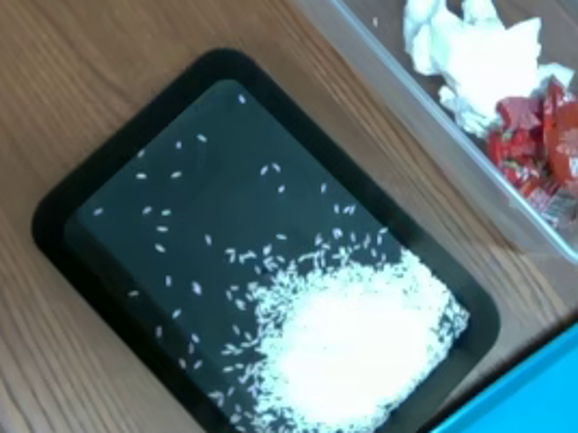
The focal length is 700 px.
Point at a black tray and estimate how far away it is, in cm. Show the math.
Pixel: (268, 182)
Edges: (115, 133), (414, 432)
Size in pixels = sqrt((414 - 115)**2 + (432 - 133)**2) = 423 px
Actual size ~ 28.9 cm
Depth = focal length * actual size / size in pixels = 700 * 28.9 / 423 = 47.8 cm
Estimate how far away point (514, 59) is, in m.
0.481
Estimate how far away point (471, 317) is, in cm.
48.2
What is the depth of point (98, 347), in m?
0.472
